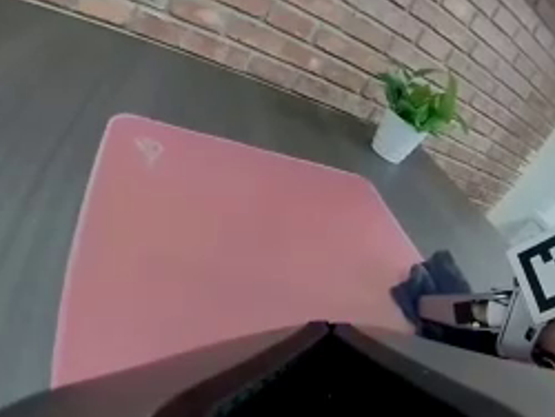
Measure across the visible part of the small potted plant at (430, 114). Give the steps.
Actual size ≈ 15.9 cm
Opposite edges: (386, 113), (461, 116)
Size in pixels = sqrt((461 - 386)^2 + (116 - 113)^2) = 75 px
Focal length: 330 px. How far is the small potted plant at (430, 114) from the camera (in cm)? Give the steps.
Depth = focal length * actual size / size in pixels = 330 * 15.9 / 75 = 70.0 cm
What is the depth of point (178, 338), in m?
0.200
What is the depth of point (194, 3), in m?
0.599
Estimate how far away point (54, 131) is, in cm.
28.3
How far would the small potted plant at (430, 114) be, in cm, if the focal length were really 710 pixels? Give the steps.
Depth = focal length * actual size / size in pixels = 710 * 15.9 / 75 = 150.5 cm
